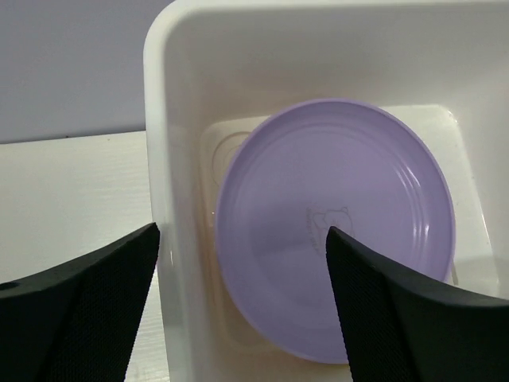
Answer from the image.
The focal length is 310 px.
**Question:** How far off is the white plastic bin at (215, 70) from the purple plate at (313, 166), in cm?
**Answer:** 10.8 cm

